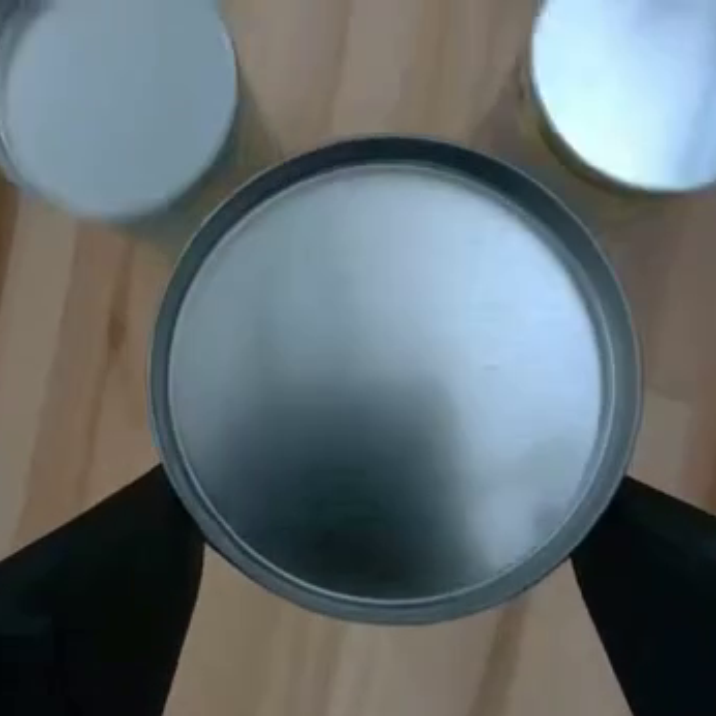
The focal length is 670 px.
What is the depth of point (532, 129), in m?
0.181
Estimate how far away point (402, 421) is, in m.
0.092
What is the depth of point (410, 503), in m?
0.091
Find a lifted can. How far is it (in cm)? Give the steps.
Location: (396, 373)
Edge pixels: (152, 380), (638, 380)
Apparent size = 638 - 152 = 486 px
True size ~ 6.7 cm
Distance from the camera = focal length * true size / apparent size = 670 * 6.7 / 486 = 9.2 cm
